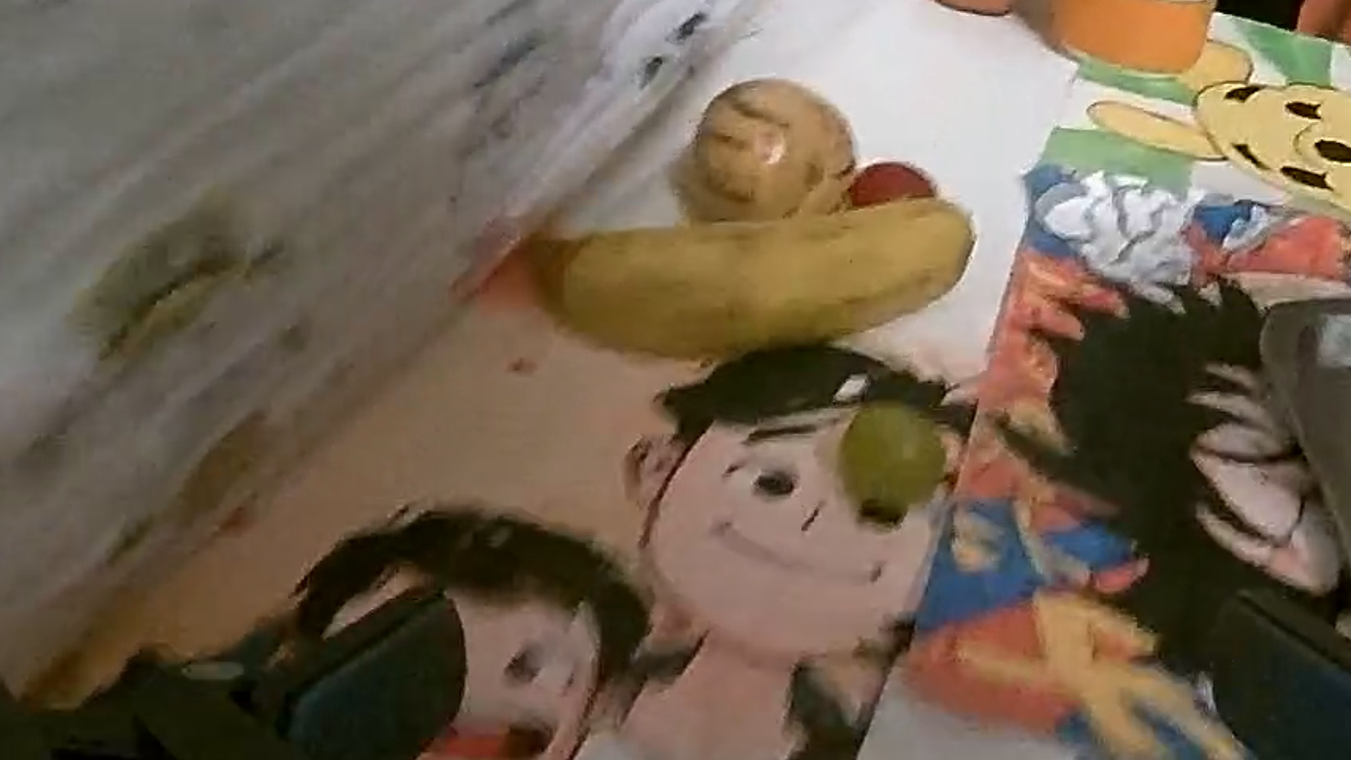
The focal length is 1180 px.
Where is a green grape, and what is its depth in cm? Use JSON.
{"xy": [892, 455], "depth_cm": 27.8}
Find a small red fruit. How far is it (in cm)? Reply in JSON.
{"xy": [895, 181], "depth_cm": 37.0}
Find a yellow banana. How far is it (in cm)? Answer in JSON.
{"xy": [757, 284], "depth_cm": 31.3}
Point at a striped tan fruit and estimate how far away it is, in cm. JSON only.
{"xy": [765, 157], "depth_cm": 35.1}
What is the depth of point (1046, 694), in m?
0.230
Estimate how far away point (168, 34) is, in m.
0.155
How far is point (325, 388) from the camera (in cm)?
22.8
